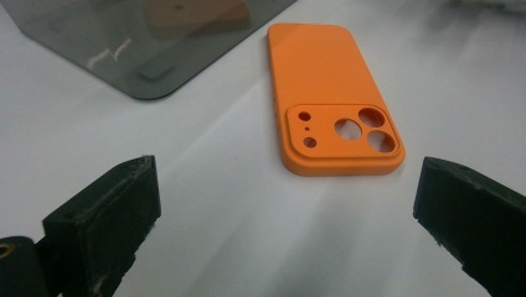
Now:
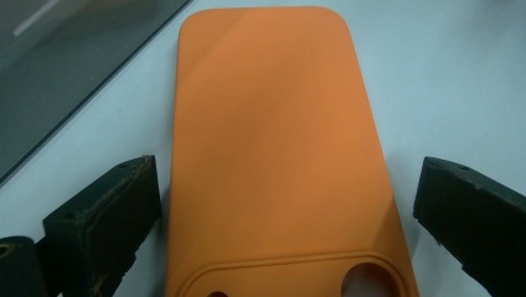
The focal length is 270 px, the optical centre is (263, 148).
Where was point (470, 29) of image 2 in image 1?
[413, 41]
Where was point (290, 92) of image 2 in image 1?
[325, 53]
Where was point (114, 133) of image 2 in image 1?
[236, 70]
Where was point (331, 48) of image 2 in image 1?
[343, 40]
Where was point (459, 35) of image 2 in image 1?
[408, 43]
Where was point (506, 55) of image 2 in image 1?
[432, 52]
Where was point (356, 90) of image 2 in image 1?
[357, 55]
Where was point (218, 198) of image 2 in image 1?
[297, 85]
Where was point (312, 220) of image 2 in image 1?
[341, 94]
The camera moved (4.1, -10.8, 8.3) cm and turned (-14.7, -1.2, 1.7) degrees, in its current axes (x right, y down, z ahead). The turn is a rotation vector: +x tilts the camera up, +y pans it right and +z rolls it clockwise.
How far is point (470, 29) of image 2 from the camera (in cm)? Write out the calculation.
In image 1: (413, 41)
Lens distortion: small
Without the rotation = (413, 41) rotated by (14.7, 1.2, -1.7) degrees = (440, -58)
Shift in y = -58 - 29 = -87 px
Pixels from centre = -58 - 148 = -206 px
Depth = (focal length * move down - pixels from centre * move ahead) / shift = (270 * (-10.8) - (-206) * 8.3) / (-87) = (-2916 - (-1709.8)) / (-87) = -1206.2 / (-87) = 13.9 cm
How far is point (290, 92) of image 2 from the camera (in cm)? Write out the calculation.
In image 1: (325, 53)
Lens distortion: small
Without the rotation = (325, 53) rotated by (14.7, 1.2, -1.7) degrees = (336, -38)
Shift in y = -38 - 92 = -130 px
Pixels from centre = -38 - 148 = -186 px
Depth = (focal length * move down - pixels from centre * move ahead) / shift = (270 * (-10.8) - (-186) * 8.3) / (-130) = (-2916 - (-1543.8)) / (-130) = -1372.2 / (-130) = 10.6 cm
